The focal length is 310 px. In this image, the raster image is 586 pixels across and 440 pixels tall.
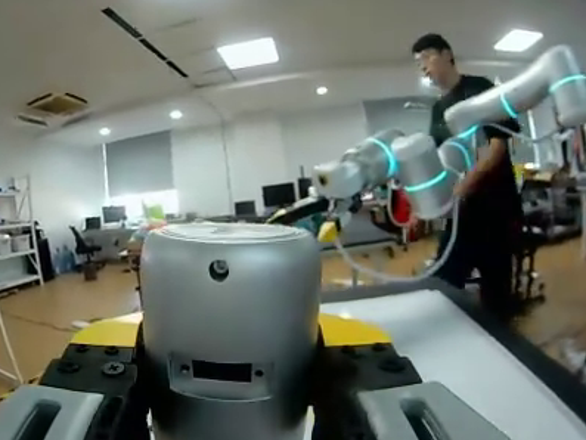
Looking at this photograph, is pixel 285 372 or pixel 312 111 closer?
pixel 285 372

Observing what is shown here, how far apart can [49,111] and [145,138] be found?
6.166ft

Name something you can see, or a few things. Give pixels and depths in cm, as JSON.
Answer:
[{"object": "silver inspection probe", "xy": [229, 392], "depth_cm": 7.3}]

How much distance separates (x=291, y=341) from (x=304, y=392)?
21mm

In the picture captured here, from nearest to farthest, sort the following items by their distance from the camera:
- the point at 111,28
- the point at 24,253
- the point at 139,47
1. the point at 111,28
2. the point at 139,47
3. the point at 24,253

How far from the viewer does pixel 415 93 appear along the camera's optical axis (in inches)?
200.48

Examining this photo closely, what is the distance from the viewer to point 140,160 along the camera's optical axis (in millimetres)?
4906

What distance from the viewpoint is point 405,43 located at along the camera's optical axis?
3187mm

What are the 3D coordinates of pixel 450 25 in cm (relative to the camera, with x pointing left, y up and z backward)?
(-192.7, 207.6, -273.2)

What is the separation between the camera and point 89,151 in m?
4.811

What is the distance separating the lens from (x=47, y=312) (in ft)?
8.189

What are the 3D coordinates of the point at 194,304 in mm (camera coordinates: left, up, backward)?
(23, -21, -71)

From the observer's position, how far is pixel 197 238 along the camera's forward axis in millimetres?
74

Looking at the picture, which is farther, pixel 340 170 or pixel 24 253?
pixel 24 253

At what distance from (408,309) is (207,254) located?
71.1 cm

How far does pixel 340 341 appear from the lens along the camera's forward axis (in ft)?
0.290

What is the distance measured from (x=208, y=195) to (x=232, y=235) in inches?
202.33

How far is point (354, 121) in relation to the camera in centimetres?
507.2
